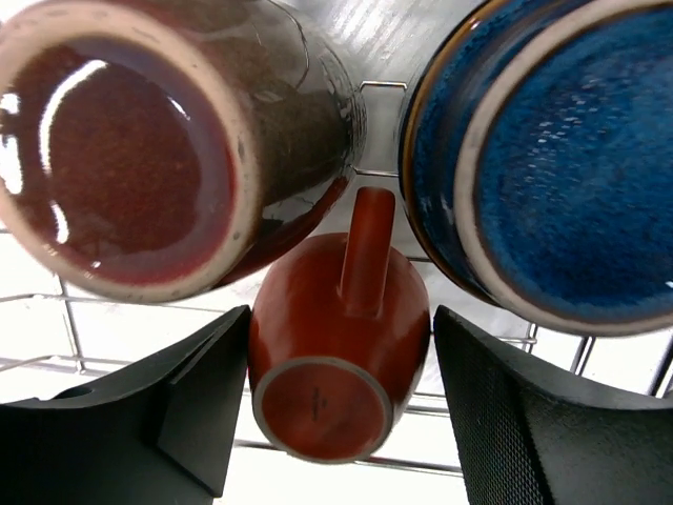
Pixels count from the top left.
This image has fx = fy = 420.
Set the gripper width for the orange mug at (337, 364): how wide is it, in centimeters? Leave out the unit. 5.5
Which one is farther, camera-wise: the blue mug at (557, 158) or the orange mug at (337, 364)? orange mug
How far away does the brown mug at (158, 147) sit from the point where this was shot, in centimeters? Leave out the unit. 5.5
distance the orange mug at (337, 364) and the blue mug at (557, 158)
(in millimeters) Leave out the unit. 69
